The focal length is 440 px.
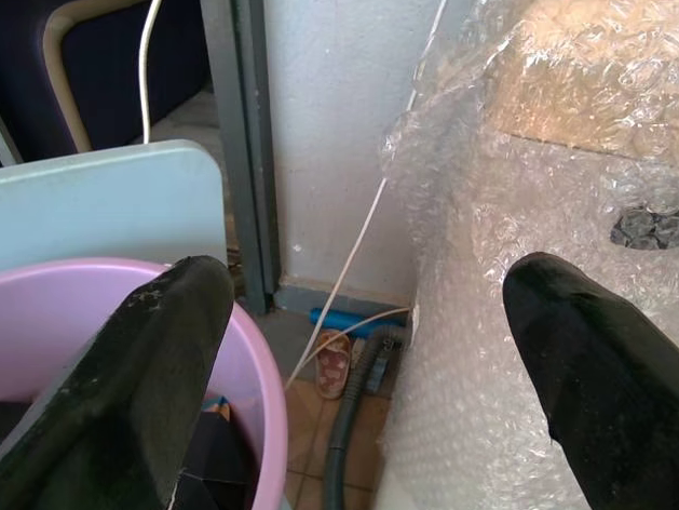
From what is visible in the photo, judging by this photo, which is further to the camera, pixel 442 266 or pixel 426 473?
pixel 426 473

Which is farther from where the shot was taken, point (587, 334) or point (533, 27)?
point (533, 27)

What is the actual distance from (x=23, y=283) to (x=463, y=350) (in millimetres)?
358

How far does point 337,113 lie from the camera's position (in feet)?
2.589

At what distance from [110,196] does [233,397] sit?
216 mm

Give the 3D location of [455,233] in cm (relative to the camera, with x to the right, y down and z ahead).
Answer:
(5.6, -1.0, 21.5)

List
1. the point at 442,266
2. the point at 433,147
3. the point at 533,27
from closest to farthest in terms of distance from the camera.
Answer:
the point at 533,27 < the point at 433,147 < the point at 442,266

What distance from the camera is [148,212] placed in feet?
1.413

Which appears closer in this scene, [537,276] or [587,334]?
[587,334]

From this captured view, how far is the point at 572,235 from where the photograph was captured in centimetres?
16.9

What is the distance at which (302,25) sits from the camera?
2.334 ft

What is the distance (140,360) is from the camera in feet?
0.202

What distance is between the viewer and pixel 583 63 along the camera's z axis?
0.470ft

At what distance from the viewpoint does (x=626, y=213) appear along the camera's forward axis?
15.7 centimetres

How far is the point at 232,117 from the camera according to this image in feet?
2.563

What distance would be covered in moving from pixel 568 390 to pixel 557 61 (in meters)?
0.118

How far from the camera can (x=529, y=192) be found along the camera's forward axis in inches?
6.72

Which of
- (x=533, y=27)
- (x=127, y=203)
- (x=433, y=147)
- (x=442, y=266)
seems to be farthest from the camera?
(x=127, y=203)

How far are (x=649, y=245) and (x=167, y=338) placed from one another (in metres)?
0.167

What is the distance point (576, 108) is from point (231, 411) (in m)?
0.354

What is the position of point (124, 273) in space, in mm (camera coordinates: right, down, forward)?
(-182, 16, 373)

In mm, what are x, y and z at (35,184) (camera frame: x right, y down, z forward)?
(-259, -60, 373)

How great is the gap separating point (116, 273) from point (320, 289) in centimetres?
65.0
